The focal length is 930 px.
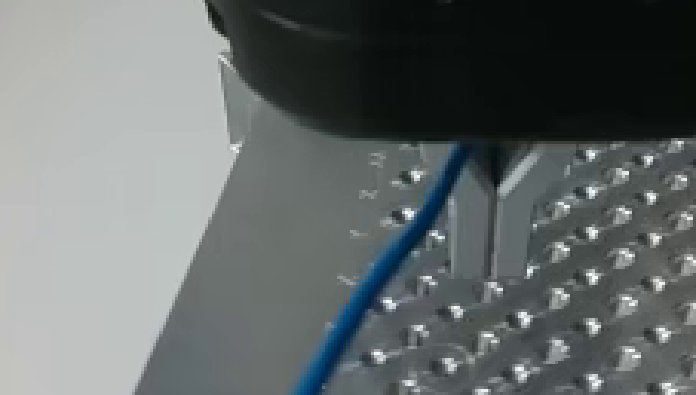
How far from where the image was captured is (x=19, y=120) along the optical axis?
1458 millimetres

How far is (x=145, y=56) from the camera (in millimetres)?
1586

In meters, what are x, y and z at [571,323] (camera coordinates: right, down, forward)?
(0.065, 0.037, 0.268)

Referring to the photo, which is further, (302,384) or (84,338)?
(84,338)

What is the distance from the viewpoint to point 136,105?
148.4cm

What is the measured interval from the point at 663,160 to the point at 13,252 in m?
1.068

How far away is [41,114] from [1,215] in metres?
0.232

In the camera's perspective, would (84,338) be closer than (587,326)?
No

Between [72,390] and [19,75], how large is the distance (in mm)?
676

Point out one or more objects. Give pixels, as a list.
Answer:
- cable [335, 344]

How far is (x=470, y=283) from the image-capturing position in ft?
0.922

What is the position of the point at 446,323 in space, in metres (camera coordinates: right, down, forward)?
(0.029, 0.037, 0.270)

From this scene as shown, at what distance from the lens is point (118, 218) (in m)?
1.286

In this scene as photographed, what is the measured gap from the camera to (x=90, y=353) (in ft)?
3.630

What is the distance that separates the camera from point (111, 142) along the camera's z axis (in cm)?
141.4

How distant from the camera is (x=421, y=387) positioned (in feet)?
0.832

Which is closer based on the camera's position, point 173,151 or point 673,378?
point 673,378

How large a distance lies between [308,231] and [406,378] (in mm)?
67
